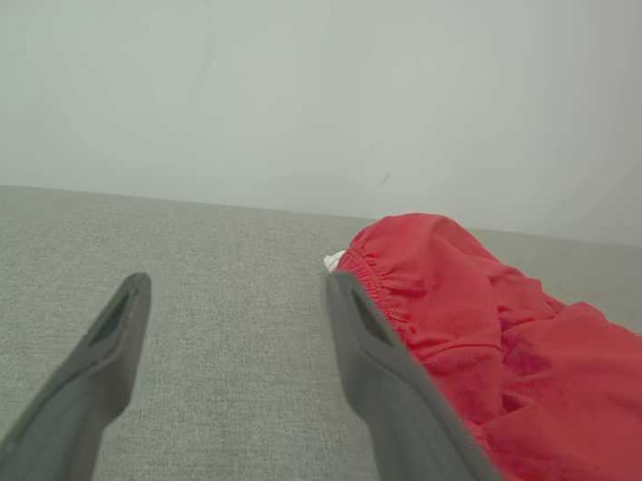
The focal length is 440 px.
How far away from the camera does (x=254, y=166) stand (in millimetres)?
615

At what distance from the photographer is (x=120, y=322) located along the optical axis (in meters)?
0.09

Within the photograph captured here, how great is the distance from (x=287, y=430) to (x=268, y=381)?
0.103 ft

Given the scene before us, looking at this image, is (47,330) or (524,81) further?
(524,81)

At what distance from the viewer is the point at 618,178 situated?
0.76 metres

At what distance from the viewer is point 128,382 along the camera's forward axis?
80 millimetres

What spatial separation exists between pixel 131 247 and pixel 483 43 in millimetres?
525

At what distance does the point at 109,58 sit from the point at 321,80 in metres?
0.27

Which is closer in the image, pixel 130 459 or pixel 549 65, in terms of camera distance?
pixel 130 459

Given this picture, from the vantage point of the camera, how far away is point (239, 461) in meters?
0.19

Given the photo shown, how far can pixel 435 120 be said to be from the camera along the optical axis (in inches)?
25.60

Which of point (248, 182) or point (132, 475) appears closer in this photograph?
point (132, 475)

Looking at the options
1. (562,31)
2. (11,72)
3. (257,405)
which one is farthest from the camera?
(562,31)

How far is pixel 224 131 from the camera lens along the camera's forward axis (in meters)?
0.58

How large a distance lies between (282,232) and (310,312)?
12.1cm

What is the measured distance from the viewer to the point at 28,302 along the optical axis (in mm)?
243

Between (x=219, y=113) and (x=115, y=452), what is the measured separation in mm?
479

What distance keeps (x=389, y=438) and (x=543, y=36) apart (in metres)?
0.69

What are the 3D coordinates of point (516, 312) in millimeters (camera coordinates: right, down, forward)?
(123, 47, 303)

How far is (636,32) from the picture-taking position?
2.164 ft

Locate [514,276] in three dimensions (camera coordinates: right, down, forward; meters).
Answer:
(0.126, 0.025, 0.316)

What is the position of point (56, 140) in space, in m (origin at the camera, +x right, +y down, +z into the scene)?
(-0.348, -0.136, 0.534)

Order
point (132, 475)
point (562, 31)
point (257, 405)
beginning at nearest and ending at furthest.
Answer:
point (132, 475) → point (257, 405) → point (562, 31)
